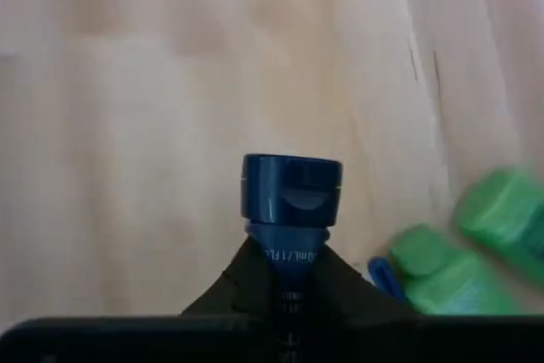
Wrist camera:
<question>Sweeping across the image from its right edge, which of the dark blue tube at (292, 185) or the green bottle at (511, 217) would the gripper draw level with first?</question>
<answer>the green bottle</answer>
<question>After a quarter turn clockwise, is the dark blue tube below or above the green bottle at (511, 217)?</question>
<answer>above</answer>
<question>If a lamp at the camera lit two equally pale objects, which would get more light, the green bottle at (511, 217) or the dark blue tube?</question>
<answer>the dark blue tube</answer>
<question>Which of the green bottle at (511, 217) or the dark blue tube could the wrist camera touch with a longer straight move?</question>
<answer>the green bottle</answer>
